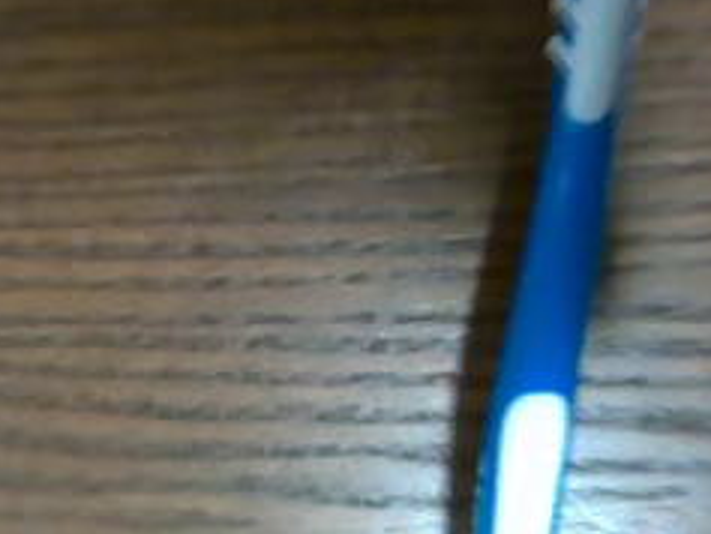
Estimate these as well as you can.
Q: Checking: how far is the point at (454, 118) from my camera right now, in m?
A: 0.112
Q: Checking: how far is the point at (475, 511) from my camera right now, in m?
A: 0.131
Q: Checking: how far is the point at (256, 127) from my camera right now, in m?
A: 0.111
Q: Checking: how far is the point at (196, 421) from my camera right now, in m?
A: 0.123
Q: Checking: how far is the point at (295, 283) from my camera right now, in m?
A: 0.117
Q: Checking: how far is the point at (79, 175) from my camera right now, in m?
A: 0.111
